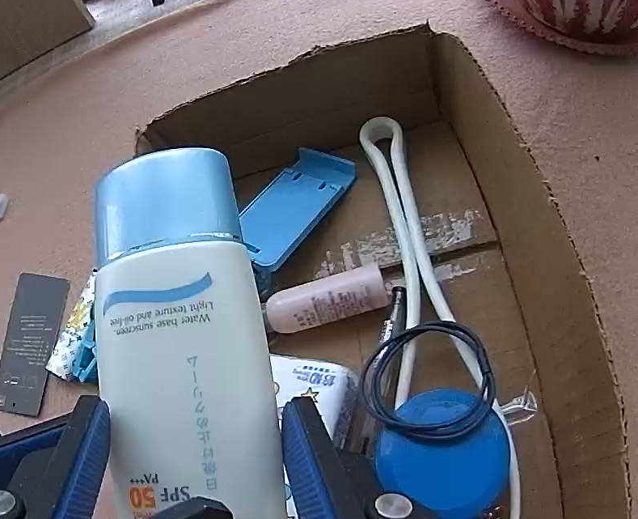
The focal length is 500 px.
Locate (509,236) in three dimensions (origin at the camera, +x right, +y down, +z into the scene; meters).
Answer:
(0.089, -0.011, 0.219)

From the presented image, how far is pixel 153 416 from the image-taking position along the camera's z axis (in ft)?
0.349

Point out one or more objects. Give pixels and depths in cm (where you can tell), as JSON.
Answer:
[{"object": "blue round lid", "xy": [442, 460], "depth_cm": 16.1}, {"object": "small pink bottle", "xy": [321, 298], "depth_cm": 22.1}, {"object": "box", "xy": [539, 205], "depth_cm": 18.1}, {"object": "blue phone stand", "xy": [297, 205], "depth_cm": 24.9}, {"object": "white cable", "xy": [402, 221]}]

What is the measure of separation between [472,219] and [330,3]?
21.1 centimetres

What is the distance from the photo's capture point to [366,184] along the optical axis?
26.0 centimetres

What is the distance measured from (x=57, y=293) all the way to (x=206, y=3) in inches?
10.67

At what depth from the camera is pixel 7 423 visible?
0.847ft

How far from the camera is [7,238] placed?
12.94 inches

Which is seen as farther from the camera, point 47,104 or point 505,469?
point 47,104

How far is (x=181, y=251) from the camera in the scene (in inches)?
4.55

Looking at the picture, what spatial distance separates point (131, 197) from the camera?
0.393 ft

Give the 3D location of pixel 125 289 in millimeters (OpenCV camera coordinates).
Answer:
(-46, 7, 113)

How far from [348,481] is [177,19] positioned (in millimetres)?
410

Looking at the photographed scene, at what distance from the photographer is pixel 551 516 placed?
0.564 ft

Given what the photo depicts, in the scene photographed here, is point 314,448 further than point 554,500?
No

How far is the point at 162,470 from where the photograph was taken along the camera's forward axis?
0.104 m

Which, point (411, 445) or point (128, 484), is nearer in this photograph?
point (128, 484)

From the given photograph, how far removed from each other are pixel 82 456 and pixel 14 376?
0.795 ft
